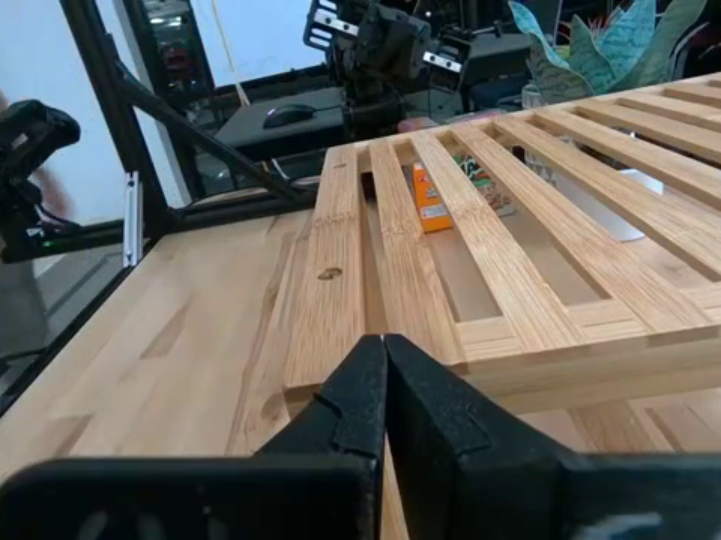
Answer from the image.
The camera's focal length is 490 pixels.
Question: What's the range from the camera to the spot at 418,308?
Answer: 13.7 centimetres.

Question: The spot at 518,62 — depth?
Answer: 103.0 centimetres.

Question: Estimate the camera's range to the spot at 406,414.
Answer: 8.0 centimetres.

Question: Less than 500 centimetres from the camera: is that where the spot at 190,62 is? True or false?
Answer: True.

Question: Which is the far one, the spot at 440,320 or the spot at 666,443?
Answer: The spot at 666,443.

Question: How far from the camera would you say the spot at 503,162 is?
Answer: 23.9 centimetres.

